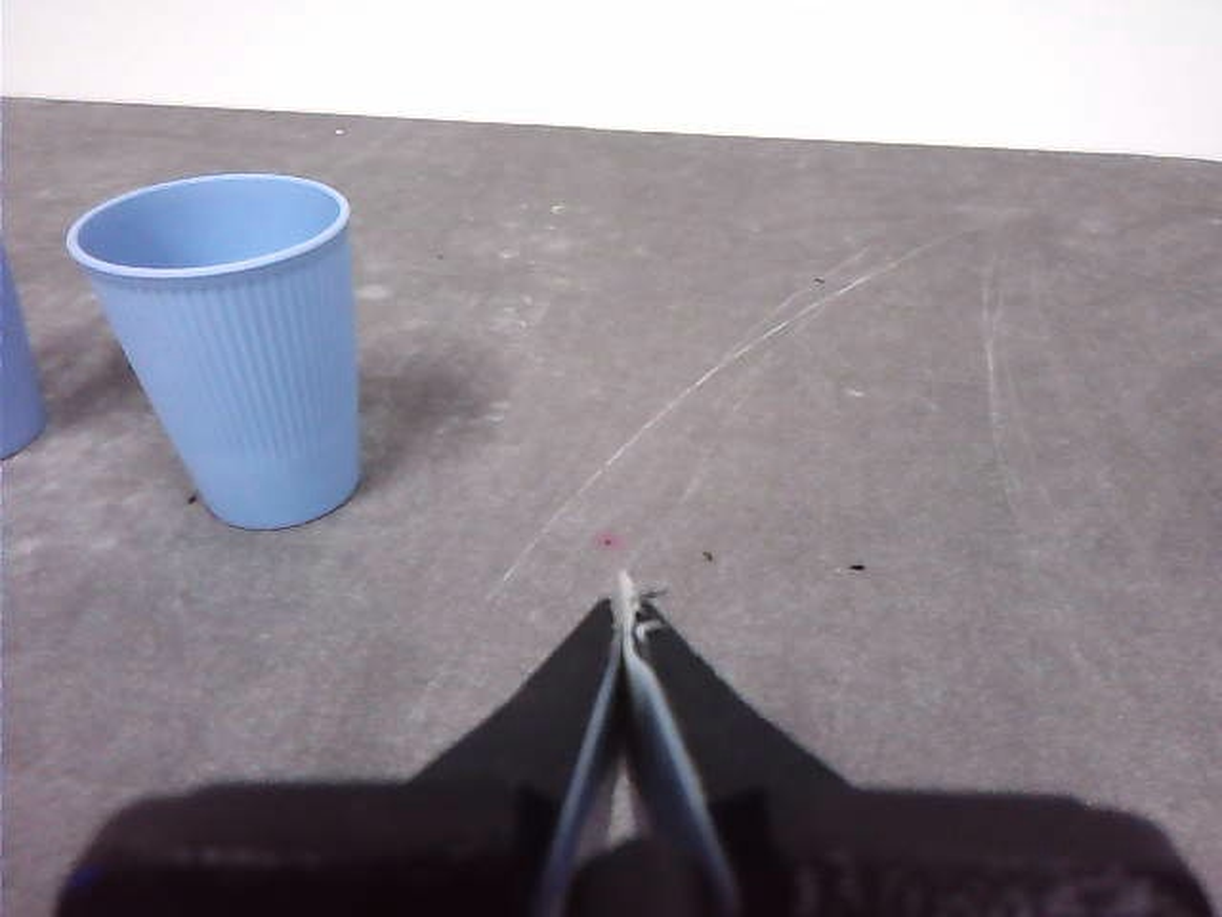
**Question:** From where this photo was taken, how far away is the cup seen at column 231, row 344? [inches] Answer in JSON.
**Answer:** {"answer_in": 10.3}

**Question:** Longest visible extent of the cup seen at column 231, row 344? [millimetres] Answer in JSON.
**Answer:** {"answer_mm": 120}

